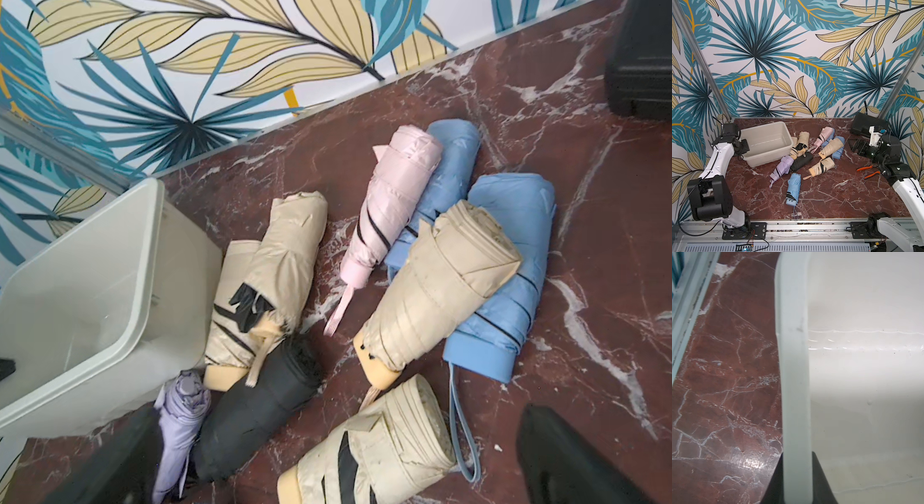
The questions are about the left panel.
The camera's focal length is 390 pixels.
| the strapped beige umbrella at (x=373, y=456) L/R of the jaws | right |
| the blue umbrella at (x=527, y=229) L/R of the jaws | right |
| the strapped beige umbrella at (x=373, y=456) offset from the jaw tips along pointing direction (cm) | 12 |
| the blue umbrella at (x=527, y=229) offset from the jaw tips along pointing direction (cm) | 22 |
